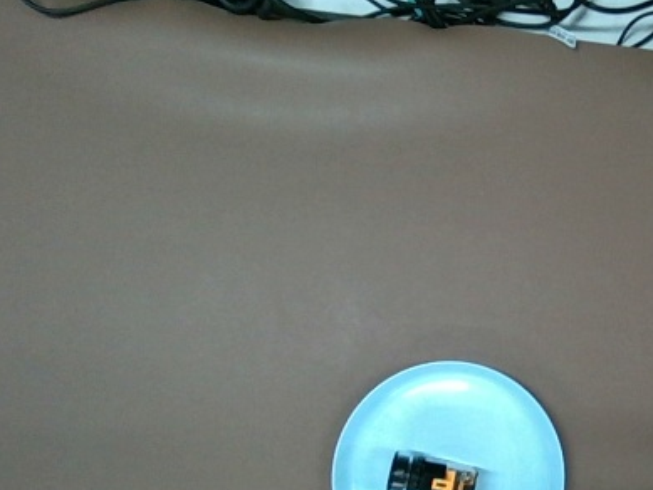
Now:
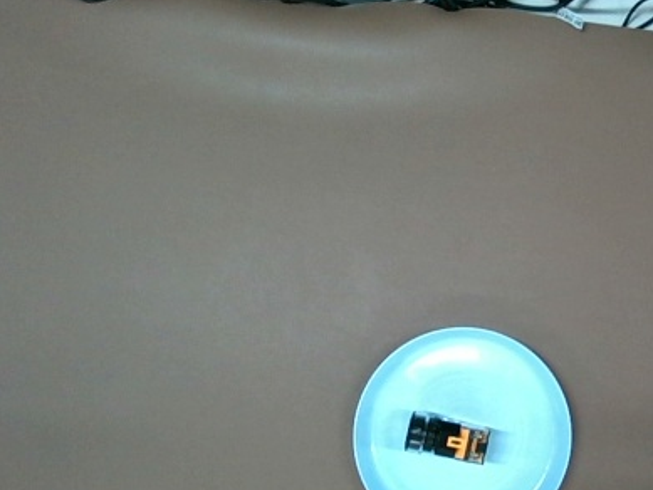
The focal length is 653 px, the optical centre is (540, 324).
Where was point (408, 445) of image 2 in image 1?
[390, 488]
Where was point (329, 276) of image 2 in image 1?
[308, 306]
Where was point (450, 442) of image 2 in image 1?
[435, 484]
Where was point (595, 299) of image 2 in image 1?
[589, 330]
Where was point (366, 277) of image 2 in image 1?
[347, 307]
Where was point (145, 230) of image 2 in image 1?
[112, 257]
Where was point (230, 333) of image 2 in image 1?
[202, 366]
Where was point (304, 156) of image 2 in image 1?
[282, 180]
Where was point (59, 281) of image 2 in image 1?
[19, 311]
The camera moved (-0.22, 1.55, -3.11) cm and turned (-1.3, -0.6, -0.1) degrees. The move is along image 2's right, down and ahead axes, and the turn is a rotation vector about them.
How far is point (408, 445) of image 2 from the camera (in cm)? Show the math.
In image 1: (390, 488)
Lens distortion: small
Corrected for the turn = (390, 488) rotated by (1.3, 0.6, 0.1) degrees = (398, 472)
Disparity in y = 472 - 445 = 27 px
Pixels from centre = 472 - 324 = 148 px
Depth = (focal length * move down - pixels from centre * move ahead) / disparity = (653 * 1.55 - 148 * (-3.11)) / 27 = (1012.15 - (-460.28)) / 27 = 1472.43 / 27 = 54.5 cm
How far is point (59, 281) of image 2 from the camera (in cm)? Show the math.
In image 1: (19, 311)
Lens distortion: too large to triangulate
Estimated depth ~ 57.7 cm
